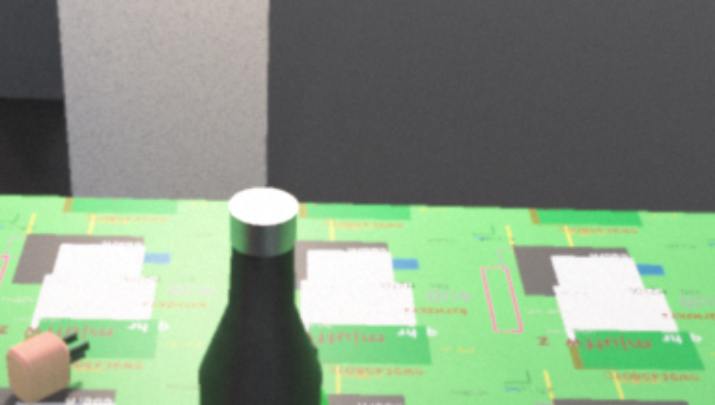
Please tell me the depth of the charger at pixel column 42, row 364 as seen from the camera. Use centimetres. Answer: roughly 78.6 cm
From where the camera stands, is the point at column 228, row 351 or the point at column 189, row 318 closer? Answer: the point at column 228, row 351
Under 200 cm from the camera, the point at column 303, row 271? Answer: yes
